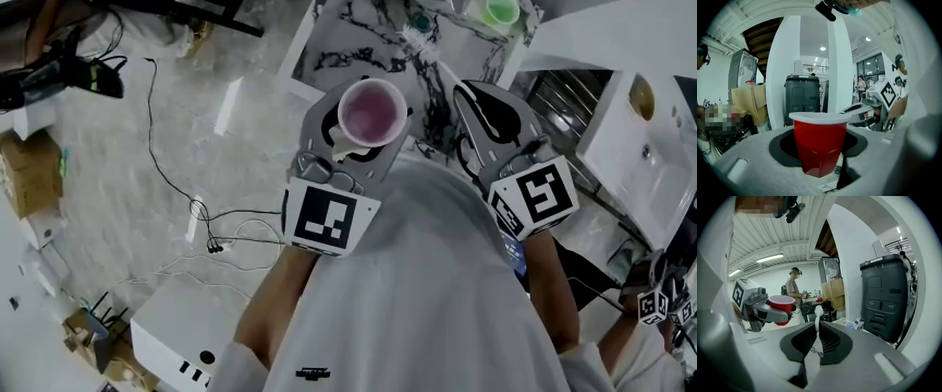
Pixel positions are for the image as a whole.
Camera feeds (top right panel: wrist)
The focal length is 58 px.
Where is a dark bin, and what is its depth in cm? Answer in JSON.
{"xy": [802, 98], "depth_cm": 81.7}
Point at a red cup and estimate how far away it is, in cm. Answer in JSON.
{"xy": [818, 142], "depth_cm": 6.3}
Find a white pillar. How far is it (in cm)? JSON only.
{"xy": [787, 68], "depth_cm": 112.0}
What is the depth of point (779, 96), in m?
0.859
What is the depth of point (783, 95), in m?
1.013
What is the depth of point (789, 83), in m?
0.754
